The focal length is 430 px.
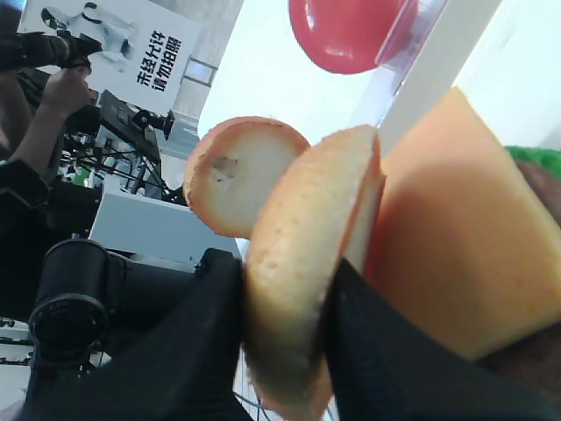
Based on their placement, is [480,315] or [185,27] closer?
[480,315]

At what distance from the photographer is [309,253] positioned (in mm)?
100

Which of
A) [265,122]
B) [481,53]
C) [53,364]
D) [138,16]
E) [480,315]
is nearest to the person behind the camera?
[480,315]

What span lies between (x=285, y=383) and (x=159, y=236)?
87.0cm

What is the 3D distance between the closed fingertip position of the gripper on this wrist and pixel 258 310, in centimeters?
2.0

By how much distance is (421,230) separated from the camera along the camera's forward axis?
6.26 inches

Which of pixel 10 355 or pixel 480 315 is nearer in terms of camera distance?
pixel 480 315

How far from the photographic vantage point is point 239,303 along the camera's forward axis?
111 millimetres

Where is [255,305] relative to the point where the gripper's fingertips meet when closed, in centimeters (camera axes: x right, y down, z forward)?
(-0.6, 0.1, -1.9)

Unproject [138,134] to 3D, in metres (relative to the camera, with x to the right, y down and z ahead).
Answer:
(-0.386, -0.165, 1.143)

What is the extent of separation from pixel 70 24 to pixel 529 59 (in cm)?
285.4

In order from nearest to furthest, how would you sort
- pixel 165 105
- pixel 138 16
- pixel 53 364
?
pixel 53 364, pixel 138 16, pixel 165 105

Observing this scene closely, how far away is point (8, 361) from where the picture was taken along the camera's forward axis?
2.924 meters

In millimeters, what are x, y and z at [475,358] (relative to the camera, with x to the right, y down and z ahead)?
(59, 49, 132)

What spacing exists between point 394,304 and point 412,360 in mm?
97

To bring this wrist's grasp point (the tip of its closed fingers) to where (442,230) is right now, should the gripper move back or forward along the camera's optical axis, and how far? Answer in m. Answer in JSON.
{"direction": "forward", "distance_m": 0.028}

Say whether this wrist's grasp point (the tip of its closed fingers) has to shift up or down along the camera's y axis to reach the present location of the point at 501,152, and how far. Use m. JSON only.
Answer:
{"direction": "up", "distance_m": 0.040}

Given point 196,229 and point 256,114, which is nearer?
point 256,114

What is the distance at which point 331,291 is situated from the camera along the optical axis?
101 mm

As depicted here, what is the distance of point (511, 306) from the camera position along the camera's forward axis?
124mm

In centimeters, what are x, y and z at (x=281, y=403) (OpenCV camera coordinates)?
(0.0, 5.4, 11.1)

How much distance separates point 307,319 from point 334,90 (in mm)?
284

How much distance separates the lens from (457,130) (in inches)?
6.21

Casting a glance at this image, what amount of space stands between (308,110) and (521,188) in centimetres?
27.1

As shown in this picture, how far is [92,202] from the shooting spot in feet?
2.981

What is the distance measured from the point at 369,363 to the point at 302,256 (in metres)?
0.033

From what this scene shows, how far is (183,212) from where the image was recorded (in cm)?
94.4
